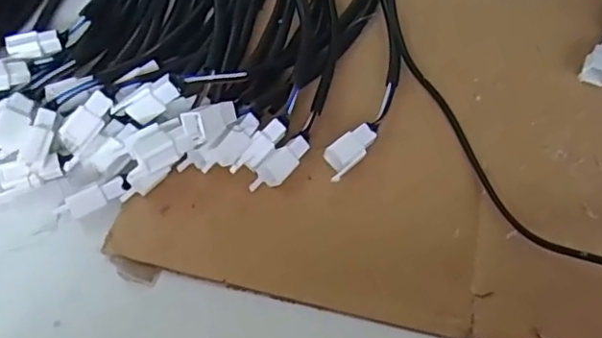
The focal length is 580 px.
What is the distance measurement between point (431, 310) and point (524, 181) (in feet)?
0.313

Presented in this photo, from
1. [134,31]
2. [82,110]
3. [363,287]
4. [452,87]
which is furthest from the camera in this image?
[134,31]

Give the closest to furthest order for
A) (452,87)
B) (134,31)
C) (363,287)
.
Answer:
(363,287) → (452,87) → (134,31)

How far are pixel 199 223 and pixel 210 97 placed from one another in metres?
0.079

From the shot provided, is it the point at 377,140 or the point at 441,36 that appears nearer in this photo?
the point at 377,140

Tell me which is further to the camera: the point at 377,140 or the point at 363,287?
the point at 377,140

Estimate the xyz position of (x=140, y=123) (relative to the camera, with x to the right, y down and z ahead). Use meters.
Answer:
(-0.089, -0.026, 0.334)

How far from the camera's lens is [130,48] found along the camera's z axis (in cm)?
40.2

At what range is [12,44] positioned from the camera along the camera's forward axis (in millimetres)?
378

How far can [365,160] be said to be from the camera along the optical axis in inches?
13.03

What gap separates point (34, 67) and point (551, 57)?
1.104 ft

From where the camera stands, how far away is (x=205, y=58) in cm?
36.3

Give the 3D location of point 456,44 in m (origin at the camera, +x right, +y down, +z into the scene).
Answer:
(0.108, -0.086, 0.395)

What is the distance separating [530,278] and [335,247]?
0.334 ft

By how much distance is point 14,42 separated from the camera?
0.379 metres

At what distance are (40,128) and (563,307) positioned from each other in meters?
0.288

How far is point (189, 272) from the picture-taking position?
11.97 inches

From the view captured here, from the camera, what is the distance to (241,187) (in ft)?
1.069

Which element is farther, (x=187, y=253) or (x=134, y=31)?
(x=134, y=31)

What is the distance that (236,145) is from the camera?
319 millimetres

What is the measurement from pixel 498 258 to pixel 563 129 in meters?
0.102

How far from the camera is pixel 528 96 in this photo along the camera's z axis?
1.199 ft

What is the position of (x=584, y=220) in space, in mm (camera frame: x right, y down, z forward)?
(157, 29, 312)
